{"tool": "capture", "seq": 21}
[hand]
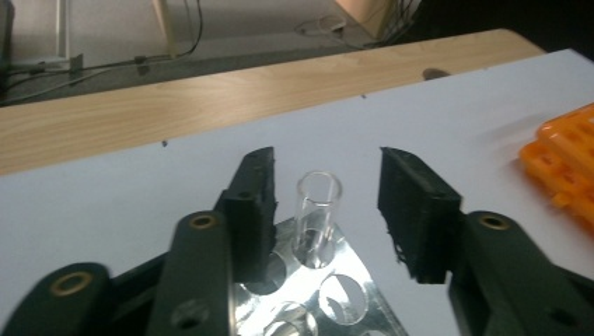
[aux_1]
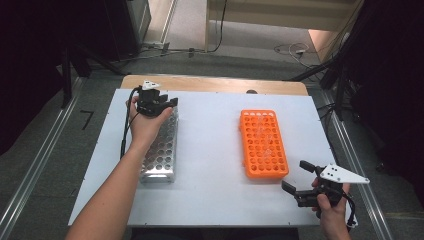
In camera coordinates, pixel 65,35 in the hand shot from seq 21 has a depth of 146.0 centimeters.
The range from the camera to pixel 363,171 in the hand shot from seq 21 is 25.7 centimeters.
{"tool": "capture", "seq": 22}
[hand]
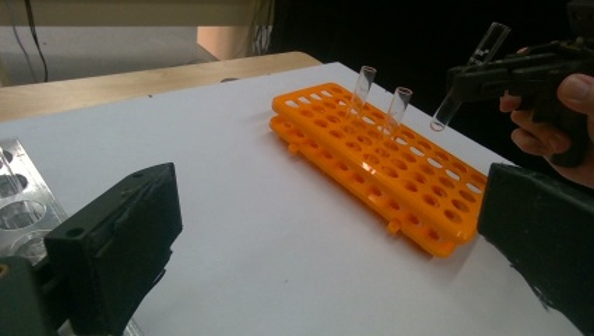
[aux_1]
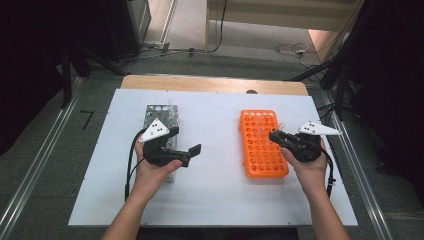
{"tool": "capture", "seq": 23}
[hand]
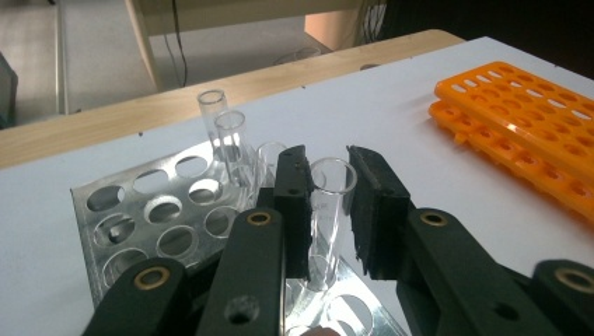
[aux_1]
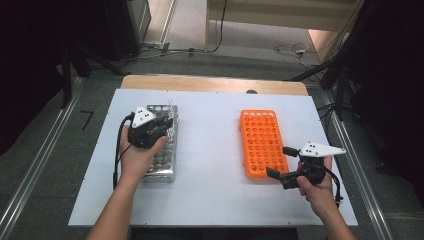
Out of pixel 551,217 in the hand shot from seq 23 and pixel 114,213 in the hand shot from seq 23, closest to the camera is pixel 114,213 in the hand shot from seq 23.
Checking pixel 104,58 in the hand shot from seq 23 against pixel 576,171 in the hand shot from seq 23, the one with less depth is pixel 576,171 in the hand shot from seq 23.
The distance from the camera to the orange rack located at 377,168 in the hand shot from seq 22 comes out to 29.3 centimeters.
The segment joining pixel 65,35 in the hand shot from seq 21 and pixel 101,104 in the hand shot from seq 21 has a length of 160.5 centimeters.
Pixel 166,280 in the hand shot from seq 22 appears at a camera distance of 21.2 centimeters.
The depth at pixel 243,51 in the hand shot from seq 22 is 185.0 centimeters.
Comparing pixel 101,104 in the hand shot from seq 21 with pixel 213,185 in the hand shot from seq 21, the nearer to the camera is pixel 213,185 in the hand shot from seq 21.
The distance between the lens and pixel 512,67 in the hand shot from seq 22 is 26.3 centimeters.
